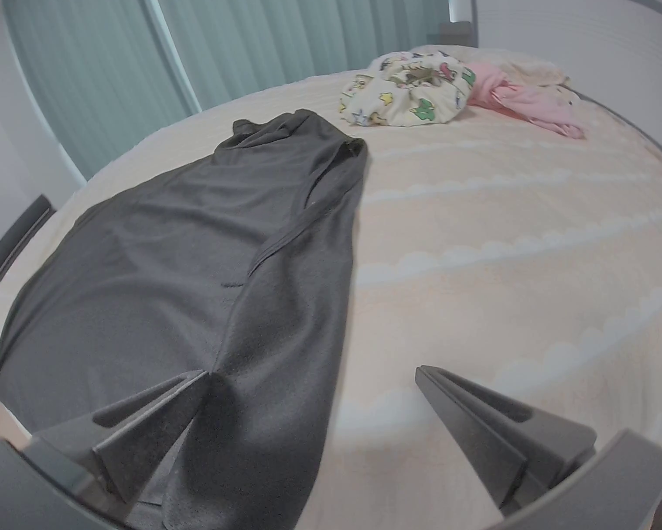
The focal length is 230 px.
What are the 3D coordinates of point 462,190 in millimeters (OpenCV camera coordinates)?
(115, -63, 178)

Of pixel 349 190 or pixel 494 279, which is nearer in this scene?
pixel 494 279

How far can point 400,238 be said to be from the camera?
6.04 inches

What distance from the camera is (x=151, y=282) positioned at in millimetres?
154

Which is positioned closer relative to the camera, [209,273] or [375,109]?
[209,273]

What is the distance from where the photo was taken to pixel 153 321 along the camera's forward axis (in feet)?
0.416

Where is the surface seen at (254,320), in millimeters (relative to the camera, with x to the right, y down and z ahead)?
(-39, 29, 111)

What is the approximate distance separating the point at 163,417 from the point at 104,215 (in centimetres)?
43.0

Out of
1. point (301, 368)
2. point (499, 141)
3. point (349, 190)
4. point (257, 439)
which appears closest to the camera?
point (257, 439)

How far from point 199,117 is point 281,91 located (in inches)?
16.72

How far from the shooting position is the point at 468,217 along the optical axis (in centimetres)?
15.7

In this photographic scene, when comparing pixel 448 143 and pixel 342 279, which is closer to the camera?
pixel 342 279

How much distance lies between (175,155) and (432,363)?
61.1 centimetres

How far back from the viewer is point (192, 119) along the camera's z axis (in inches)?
34.45

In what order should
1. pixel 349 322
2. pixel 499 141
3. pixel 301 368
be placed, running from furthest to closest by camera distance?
pixel 499 141
pixel 349 322
pixel 301 368

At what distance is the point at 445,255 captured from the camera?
0.138m

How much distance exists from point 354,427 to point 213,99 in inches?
73.50

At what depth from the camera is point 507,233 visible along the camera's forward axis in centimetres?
14.2

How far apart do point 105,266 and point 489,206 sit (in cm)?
38.3

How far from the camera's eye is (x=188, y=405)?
0.067m

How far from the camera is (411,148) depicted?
0.778 feet

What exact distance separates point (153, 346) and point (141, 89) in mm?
2065

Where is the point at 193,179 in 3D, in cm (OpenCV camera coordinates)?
(-18.7, -11.8, 26.6)
